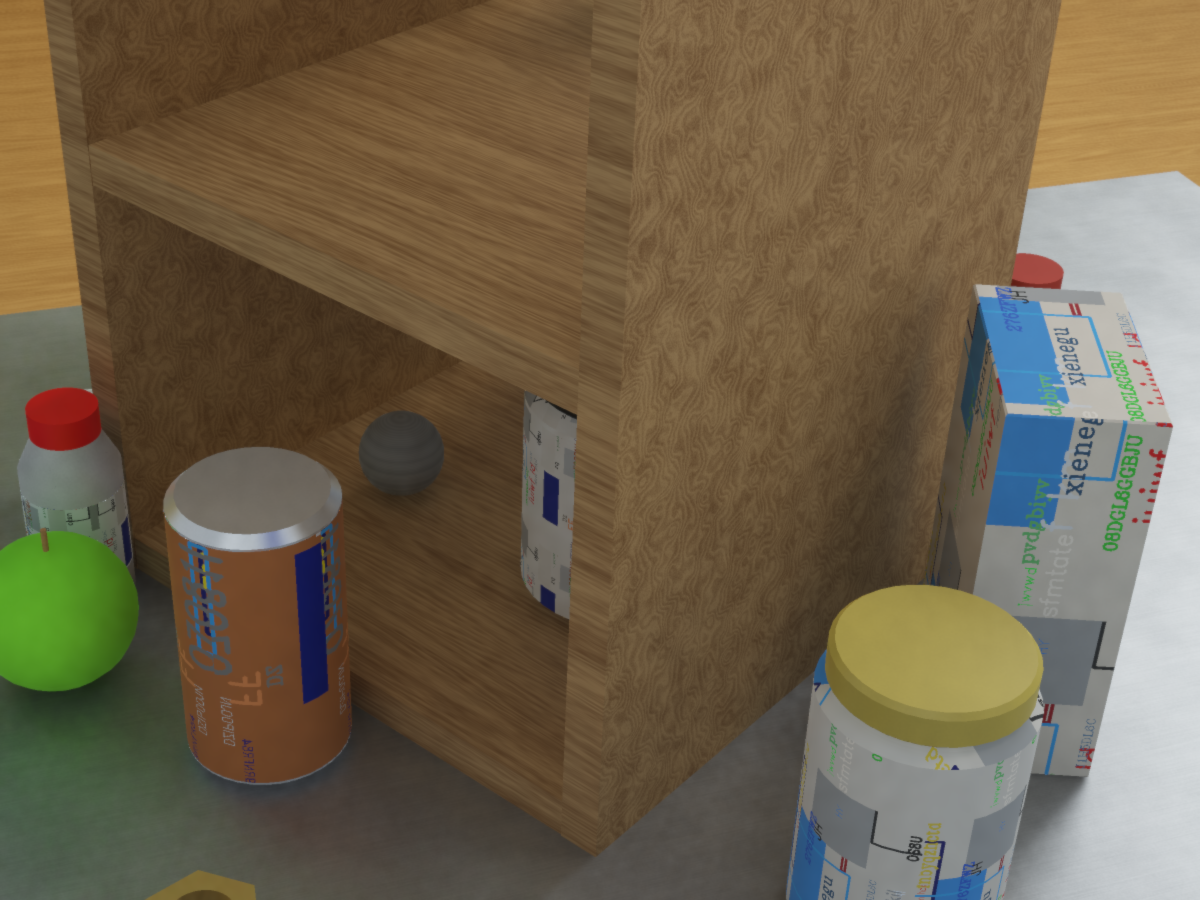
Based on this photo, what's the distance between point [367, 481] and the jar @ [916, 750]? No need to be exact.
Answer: approx. 37 cm
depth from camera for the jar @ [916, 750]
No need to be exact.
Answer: approx. 61 cm
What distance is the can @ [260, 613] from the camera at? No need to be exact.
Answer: approx. 70 cm
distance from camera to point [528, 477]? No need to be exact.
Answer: approx. 79 cm
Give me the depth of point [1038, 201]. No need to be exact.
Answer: approx. 123 cm
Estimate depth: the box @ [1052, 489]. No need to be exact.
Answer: approx. 70 cm
